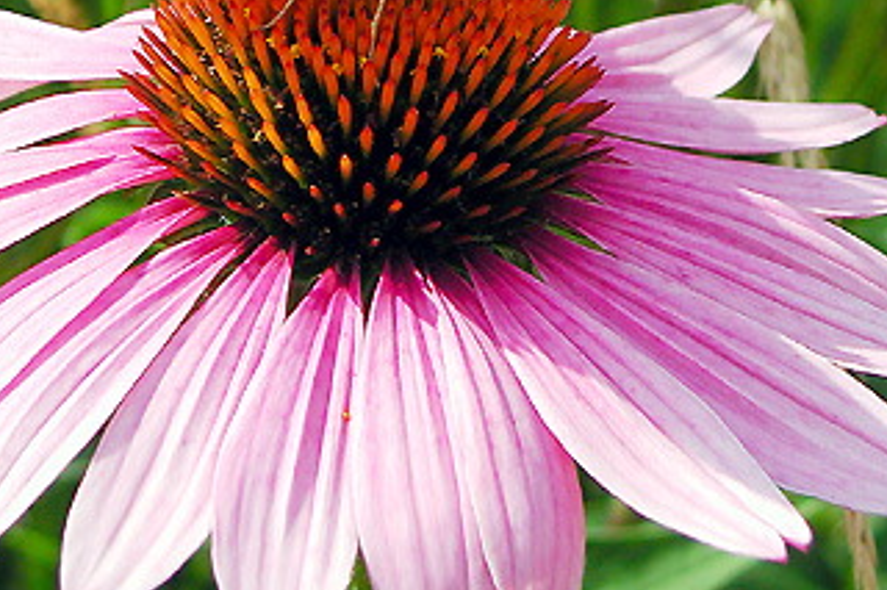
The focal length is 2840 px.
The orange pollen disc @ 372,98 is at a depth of 22 centimetres.
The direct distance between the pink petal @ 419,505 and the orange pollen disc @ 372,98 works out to 4 centimetres.
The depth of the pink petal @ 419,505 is 19 centimetres.
